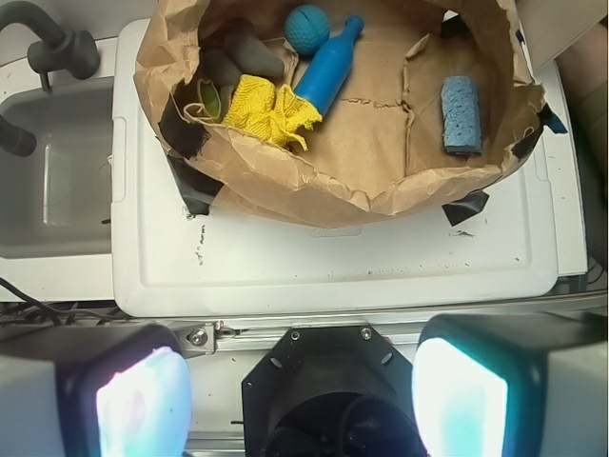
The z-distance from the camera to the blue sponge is 25.7 centimeters.
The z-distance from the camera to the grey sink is 37.6 centimeters.
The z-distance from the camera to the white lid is 27.7 centimeters.
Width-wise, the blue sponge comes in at 3.0 centimeters.
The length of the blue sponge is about 6.8 centimeters.
